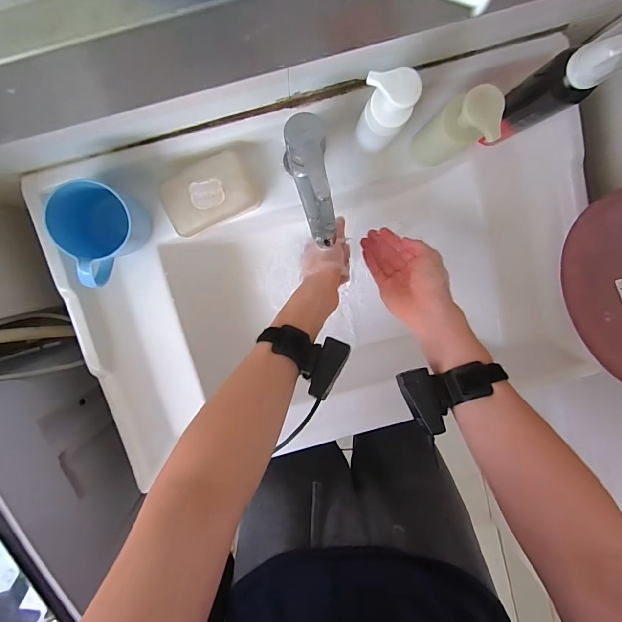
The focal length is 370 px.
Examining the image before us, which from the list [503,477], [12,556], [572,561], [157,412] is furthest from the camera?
[157,412]

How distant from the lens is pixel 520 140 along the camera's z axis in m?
0.502

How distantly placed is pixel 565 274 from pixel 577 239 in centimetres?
5.6

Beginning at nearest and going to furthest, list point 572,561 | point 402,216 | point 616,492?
point 572,561 → point 402,216 → point 616,492

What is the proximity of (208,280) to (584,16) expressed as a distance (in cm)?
60.1

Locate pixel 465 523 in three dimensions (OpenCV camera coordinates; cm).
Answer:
(23.2, 31.9, 56.2)

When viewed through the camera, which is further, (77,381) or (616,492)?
(616,492)

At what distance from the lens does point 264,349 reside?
408 mm

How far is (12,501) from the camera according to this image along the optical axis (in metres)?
0.419

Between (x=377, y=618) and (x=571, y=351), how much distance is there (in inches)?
17.33

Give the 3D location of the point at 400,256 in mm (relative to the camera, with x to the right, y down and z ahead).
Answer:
(125, -76, 525)

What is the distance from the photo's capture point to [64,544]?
46.7 centimetres

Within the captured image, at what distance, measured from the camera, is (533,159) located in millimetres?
506

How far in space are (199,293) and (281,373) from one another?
254 millimetres

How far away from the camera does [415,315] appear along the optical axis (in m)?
0.442

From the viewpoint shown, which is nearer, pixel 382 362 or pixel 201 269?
pixel 201 269

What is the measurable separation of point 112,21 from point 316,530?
0.538m

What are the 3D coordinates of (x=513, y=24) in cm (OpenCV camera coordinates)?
(24.4, -34.5, 45.1)

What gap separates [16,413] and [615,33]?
0.719m

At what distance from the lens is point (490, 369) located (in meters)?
0.385

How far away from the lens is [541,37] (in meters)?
0.463

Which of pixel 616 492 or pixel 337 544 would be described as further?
pixel 616 492

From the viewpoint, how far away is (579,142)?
1.589 ft
